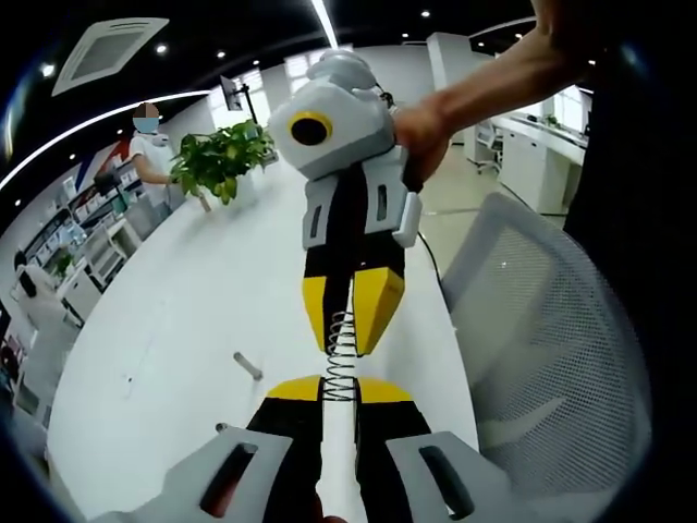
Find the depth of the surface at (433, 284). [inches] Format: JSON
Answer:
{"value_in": 13.3}
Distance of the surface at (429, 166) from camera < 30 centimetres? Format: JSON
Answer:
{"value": true}
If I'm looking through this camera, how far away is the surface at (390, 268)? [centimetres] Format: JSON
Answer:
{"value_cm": 11.8}
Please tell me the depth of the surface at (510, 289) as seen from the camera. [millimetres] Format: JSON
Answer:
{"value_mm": 230}
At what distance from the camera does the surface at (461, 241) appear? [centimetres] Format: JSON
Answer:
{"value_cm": 159.6}
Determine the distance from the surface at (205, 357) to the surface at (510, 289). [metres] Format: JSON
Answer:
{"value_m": 0.449}
